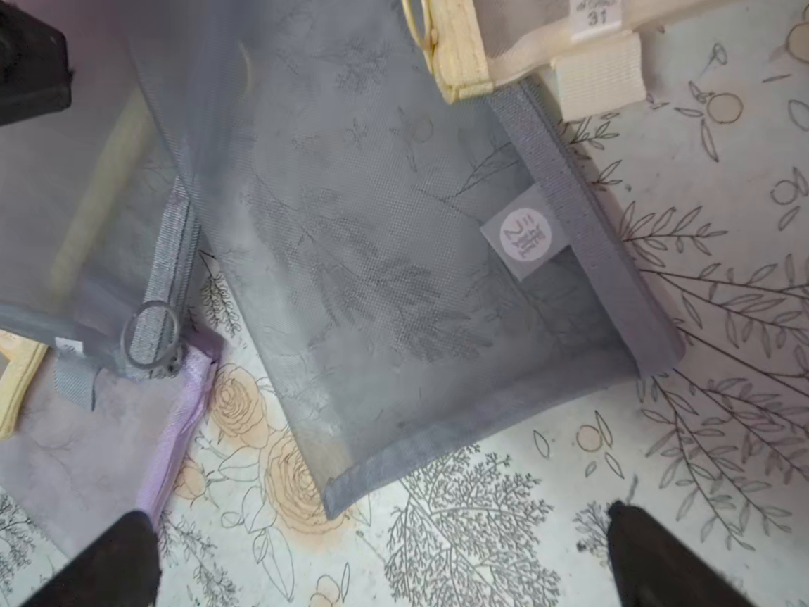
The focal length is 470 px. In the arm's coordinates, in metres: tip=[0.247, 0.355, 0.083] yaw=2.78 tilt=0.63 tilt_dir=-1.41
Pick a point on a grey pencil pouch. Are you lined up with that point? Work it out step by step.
Grey pencil pouch: at (369, 222)
Where the gripper would land if it went straight down: (452, 449)
Offset right in the image ≈ -0.029 m
Offset up in the image ≈ 0.073 m
Image right, in the arm's axes = (cos(yaw), sin(yaw)) = (cos(2.78), sin(2.78)) = (-0.935, 0.354)
Image up, in the arm's axes = (-sin(yaw), cos(yaw)) = (-0.354, -0.935)
Move = offset right × image right + offset up × image up = -0.029 × (-0.935, 0.354) + 0.073 × (-0.354, -0.935) = (0.001, -0.079) m
New position = tip + move = (0.247, 0.355) + (0.001, -0.079) = (0.248, 0.276) m
Distance to move = √(0.001² + (-0.079)²) = 0.079 m
Lined up (within 0.02 m)? 0.079 ≥ 0.02, so no
